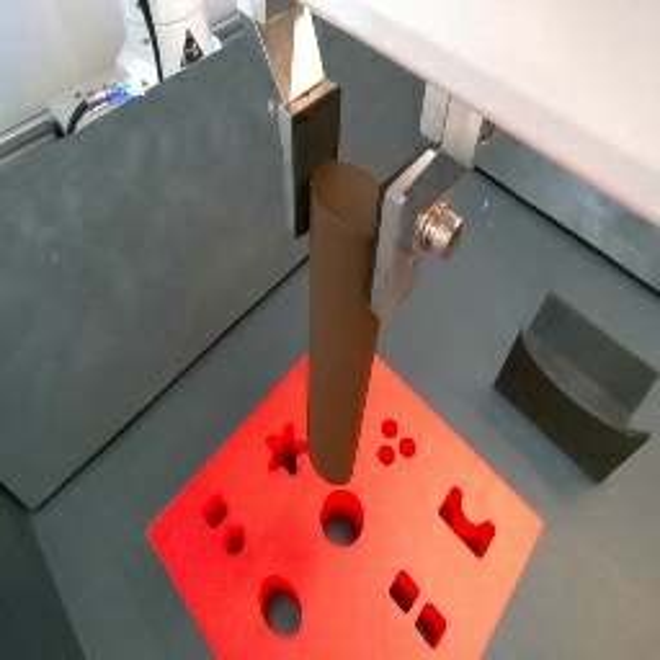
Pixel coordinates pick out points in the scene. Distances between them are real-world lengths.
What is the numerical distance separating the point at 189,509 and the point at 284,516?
0.260 feet

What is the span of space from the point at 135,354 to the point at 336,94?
34.4cm

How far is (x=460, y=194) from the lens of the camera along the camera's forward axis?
0.59 meters

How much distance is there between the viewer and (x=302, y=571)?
0.31 meters

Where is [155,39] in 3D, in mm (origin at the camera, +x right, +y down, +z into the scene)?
(-211, -280, 509)

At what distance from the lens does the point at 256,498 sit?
336 millimetres

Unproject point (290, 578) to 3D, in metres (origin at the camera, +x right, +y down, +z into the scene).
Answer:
(-0.025, 0.141, 0.308)

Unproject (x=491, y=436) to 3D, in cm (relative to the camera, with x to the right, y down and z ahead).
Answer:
(17.4, 8.0, 41.3)

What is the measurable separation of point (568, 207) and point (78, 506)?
2.084ft

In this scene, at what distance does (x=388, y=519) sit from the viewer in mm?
327

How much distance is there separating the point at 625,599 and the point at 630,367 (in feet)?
0.57

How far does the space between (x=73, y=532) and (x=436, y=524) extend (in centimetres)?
32.8

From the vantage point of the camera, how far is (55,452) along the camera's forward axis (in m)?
0.38

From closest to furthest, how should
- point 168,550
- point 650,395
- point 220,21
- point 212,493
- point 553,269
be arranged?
point 168,550
point 212,493
point 650,395
point 553,269
point 220,21

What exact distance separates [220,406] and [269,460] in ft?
0.34

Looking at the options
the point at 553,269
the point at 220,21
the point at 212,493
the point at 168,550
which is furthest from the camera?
the point at 220,21

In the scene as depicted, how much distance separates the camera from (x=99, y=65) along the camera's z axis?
0.79 metres

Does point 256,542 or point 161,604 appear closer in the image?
point 256,542

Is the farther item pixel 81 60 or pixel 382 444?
pixel 81 60

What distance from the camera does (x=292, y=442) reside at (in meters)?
0.38

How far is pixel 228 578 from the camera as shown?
30.8 cm

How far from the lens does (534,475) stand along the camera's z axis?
1.293 ft

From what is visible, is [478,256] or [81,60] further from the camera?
[81,60]
